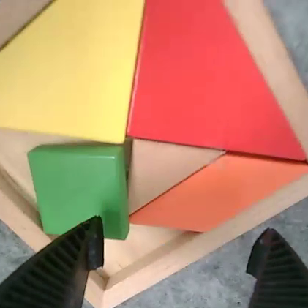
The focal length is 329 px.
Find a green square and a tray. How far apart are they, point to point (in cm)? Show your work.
Green square: at (81, 187), depth ≈ 12.8 cm
Tray: at (219, 231), depth ≈ 14.1 cm
Offset across the image ≈ 6.0 cm
Depth offset = 14.1 - 12.8 = 1.3 cm
Total distance = √(offset across the image² + depth offset²) = √(6.0² + 1.3²) = 6.1 cm
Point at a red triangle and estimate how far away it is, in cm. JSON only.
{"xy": [204, 73], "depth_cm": 11.7}
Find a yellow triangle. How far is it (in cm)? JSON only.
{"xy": [58, 73], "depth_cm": 11.7}
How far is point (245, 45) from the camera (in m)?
0.113
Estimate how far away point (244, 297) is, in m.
0.167
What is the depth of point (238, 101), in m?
0.120
